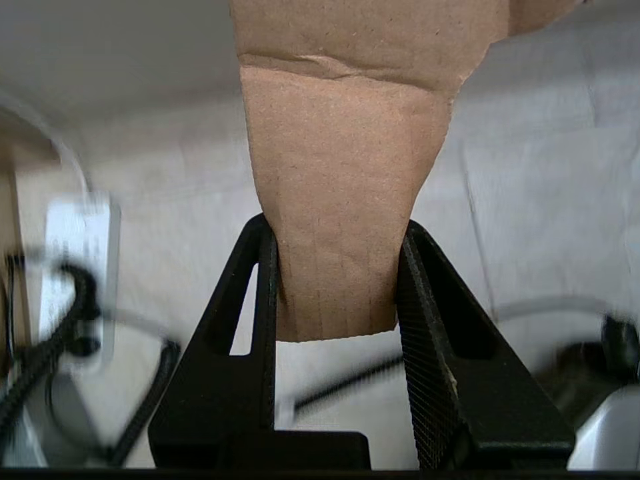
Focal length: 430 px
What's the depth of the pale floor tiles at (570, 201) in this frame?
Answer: 620 mm
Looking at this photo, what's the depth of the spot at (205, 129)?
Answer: 622 mm
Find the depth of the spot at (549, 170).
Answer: 624 mm
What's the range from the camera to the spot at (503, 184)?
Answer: 621 mm
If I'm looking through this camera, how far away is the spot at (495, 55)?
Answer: 641 mm
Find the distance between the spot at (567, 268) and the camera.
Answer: 610 mm
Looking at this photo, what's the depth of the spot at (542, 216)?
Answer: 617 mm
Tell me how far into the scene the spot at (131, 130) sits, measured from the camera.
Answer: 620 mm
